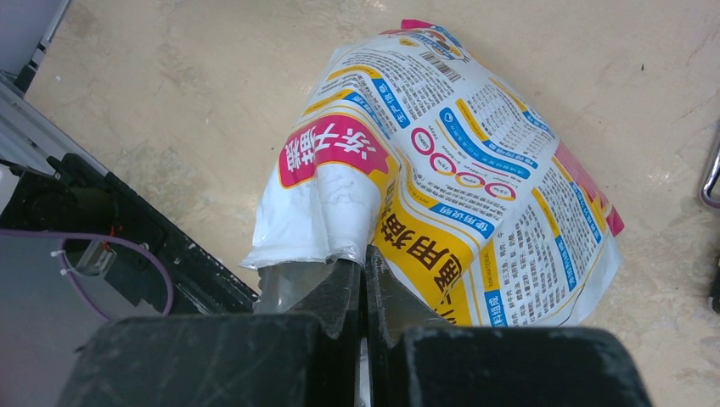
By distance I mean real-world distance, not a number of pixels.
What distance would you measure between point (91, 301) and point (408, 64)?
21.93 inches

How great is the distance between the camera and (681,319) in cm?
37.3

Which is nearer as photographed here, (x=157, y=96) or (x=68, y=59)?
(x=157, y=96)

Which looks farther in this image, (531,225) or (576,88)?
(576,88)

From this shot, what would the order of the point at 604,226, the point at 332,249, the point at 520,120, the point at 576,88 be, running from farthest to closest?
the point at 576,88 > the point at 604,226 > the point at 520,120 > the point at 332,249

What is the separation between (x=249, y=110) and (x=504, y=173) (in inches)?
14.00

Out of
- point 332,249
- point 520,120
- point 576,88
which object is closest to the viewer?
point 332,249

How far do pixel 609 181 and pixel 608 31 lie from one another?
0.515 feet

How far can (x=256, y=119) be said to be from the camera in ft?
1.537

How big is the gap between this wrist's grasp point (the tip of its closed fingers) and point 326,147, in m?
0.058

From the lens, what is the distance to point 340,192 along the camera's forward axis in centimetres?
14.4

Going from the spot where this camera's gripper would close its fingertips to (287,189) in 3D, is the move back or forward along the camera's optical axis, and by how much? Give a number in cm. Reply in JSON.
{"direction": "forward", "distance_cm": 3.5}

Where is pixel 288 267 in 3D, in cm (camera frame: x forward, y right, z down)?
(16.3, -3.5, 2.6)

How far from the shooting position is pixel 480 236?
0.616ft

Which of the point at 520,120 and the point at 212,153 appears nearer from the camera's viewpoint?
the point at 520,120

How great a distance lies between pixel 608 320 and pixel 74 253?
0.682 m

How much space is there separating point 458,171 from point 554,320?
0.375 ft

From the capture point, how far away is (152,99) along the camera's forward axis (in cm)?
50.2

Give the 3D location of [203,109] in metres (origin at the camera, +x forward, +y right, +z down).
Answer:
(0.485, -0.216, -0.131)

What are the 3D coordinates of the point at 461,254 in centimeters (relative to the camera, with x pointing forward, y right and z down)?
(17.7, 4.5, 2.2)

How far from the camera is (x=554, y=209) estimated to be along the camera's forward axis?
236 millimetres

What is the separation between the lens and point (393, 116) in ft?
0.668

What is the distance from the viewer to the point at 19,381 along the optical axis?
55.6 cm

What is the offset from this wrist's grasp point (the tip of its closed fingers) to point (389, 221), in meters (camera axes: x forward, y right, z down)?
(0.025, 0.012, -0.020)

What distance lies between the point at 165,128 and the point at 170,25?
14.0 centimetres

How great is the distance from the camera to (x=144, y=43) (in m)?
0.502

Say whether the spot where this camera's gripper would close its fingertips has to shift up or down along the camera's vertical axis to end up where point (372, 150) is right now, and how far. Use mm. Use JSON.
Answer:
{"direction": "up", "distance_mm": 52}
